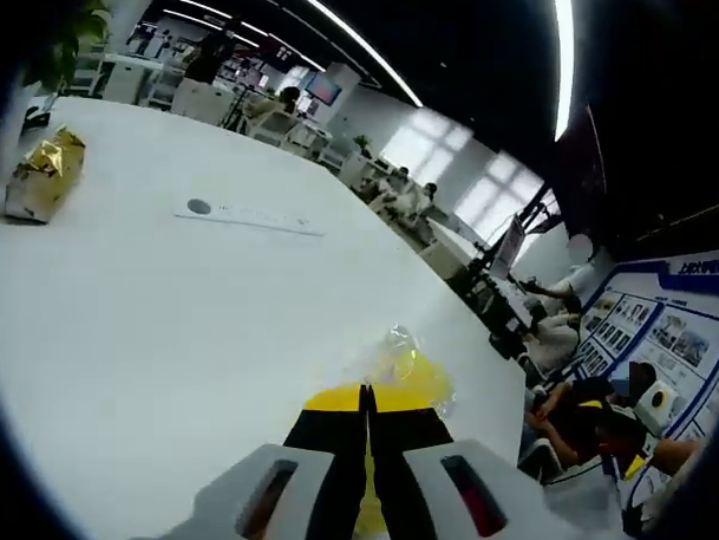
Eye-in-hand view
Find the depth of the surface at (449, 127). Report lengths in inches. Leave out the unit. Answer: 183.0
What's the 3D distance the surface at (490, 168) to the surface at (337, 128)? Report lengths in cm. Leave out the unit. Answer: 413.9
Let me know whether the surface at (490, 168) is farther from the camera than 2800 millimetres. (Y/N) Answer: Y
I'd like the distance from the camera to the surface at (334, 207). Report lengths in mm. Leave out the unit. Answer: 701
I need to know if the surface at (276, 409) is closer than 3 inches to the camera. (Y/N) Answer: N
